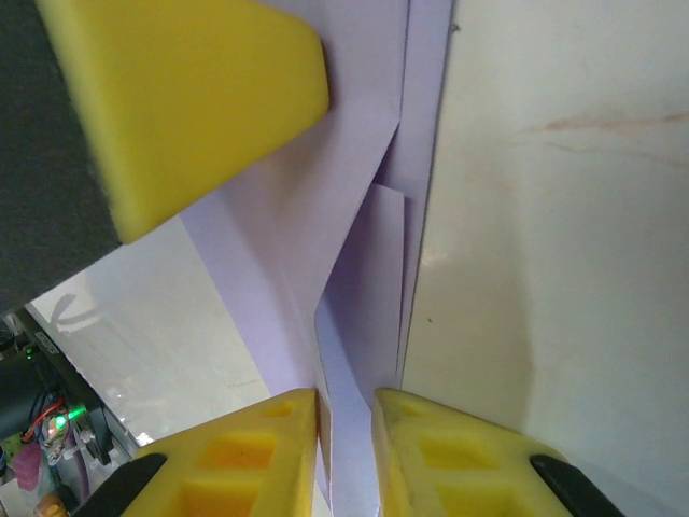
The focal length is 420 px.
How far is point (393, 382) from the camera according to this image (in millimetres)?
86

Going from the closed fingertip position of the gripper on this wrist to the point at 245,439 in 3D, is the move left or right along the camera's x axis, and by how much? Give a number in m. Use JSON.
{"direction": "left", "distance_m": 0.018}

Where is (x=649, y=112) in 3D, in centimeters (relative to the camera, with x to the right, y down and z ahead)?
(3.3, -1.6, 4.6)

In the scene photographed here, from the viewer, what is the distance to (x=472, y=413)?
0.076m

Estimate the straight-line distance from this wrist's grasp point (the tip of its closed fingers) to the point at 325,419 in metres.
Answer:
0.007

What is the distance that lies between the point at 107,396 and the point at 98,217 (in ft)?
0.944

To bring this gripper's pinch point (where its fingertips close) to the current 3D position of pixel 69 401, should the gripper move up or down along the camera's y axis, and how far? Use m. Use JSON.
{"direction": "down", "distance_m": 0.085}

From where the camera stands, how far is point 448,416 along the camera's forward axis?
3.01 inches

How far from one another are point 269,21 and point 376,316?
0.053 metres

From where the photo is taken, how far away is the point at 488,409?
0.240ft

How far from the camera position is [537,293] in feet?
0.198

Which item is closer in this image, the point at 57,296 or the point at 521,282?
the point at 521,282

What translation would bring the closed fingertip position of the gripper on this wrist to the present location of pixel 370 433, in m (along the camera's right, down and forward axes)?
(0.005, 0.006, 0.002)

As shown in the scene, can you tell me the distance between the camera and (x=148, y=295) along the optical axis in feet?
0.552

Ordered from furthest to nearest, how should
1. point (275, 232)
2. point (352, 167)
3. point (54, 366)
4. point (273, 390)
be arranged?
point (54, 366) > point (273, 390) > point (275, 232) > point (352, 167)

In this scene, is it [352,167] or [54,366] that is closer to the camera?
[352,167]

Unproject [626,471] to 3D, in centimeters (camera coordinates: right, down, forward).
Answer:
(4.1, 3.1, 6.0)

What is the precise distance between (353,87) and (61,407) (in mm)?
402

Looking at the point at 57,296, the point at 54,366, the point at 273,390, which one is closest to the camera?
the point at 273,390

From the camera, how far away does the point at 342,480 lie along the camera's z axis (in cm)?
11.0

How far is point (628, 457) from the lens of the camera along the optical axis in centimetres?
5.9

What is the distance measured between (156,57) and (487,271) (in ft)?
0.176

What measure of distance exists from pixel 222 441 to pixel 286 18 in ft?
0.224

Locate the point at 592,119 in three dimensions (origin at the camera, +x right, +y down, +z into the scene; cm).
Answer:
(2.9, -1.6, 4.9)

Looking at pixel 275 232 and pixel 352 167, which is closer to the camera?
pixel 352 167

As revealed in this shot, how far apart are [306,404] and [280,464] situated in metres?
0.020

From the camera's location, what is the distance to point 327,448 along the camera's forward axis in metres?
0.100
